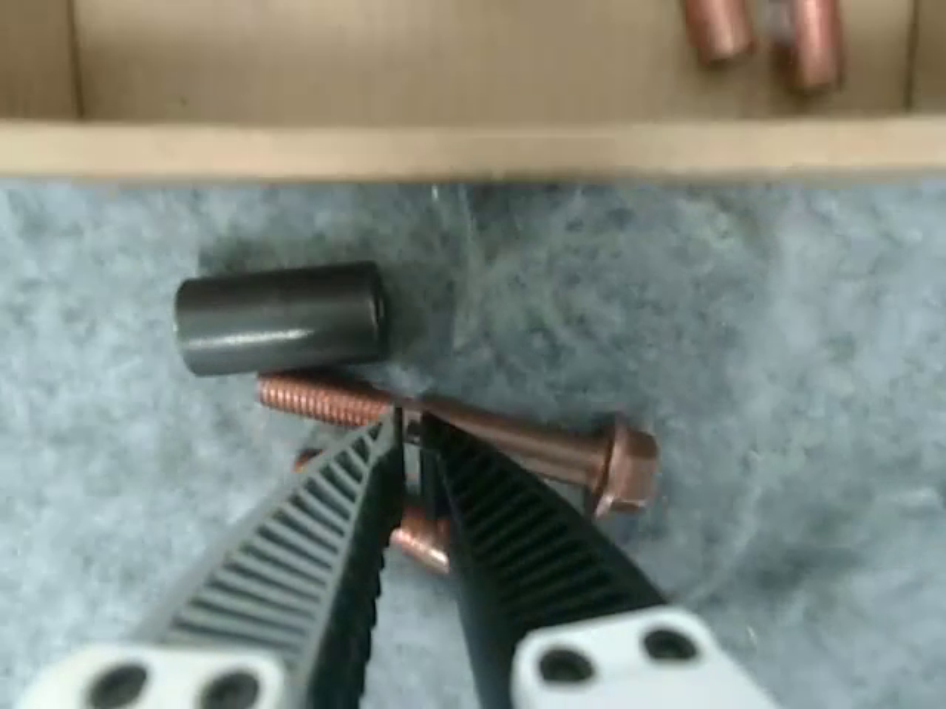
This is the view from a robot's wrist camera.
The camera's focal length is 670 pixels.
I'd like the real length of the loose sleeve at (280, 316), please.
A ruler laid along the loose sleeve at (280, 316) would read about 1.6 in.

